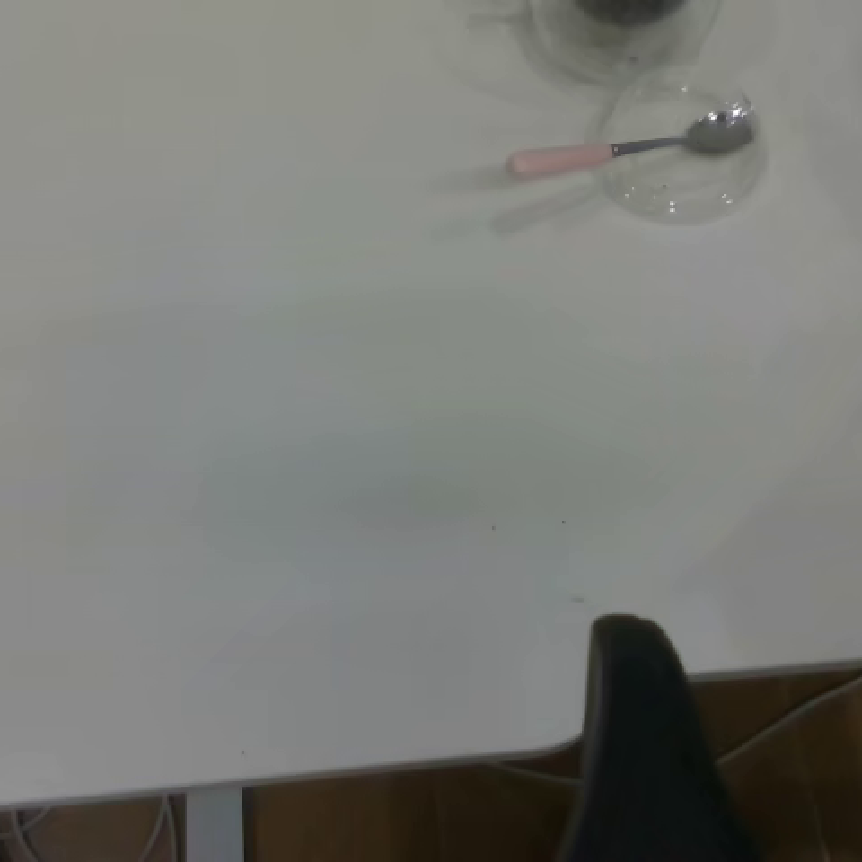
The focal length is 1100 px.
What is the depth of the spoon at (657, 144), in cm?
58.4
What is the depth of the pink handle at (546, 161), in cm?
57.6
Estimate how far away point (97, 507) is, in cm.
49.2
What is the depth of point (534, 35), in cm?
61.4
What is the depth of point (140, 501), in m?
0.493
